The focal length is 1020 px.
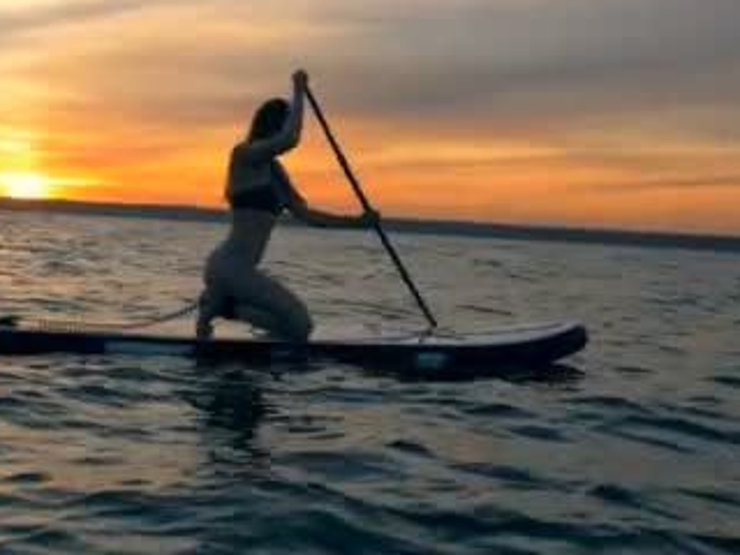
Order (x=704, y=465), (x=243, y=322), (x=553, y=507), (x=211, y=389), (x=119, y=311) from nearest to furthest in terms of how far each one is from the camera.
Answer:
(x=553, y=507), (x=704, y=465), (x=211, y=389), (x=243, y=322), (x=119, y=311)

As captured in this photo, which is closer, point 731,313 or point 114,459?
point 114,459

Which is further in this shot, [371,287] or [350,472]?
[371,287]

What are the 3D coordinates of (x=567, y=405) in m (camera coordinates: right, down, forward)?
(1.97, 1.28, 10.26)

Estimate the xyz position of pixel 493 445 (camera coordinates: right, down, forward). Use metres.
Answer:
(0.98, 1.33, 8.12)

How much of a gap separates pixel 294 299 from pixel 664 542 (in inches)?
234

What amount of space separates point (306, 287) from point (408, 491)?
22533 millimetres

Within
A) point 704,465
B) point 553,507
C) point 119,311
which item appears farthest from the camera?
point 119,311

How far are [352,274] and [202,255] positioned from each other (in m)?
17.1

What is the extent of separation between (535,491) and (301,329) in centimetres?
475

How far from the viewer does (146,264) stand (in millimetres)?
37956

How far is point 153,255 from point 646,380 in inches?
1468

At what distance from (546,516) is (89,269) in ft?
95.7

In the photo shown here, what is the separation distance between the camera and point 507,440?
8335 millimetres

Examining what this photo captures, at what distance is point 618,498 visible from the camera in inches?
266

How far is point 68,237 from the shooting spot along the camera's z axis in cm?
7202

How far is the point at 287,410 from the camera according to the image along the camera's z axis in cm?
885

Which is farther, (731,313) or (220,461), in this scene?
(731,313)

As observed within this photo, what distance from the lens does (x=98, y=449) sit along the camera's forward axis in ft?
23.7

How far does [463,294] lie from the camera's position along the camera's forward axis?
97.5 ft

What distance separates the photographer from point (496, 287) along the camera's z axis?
34875mm

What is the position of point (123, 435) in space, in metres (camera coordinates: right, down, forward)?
(-1.86, 1.20, 7.68)

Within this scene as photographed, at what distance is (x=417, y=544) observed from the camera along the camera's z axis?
17.9 feet
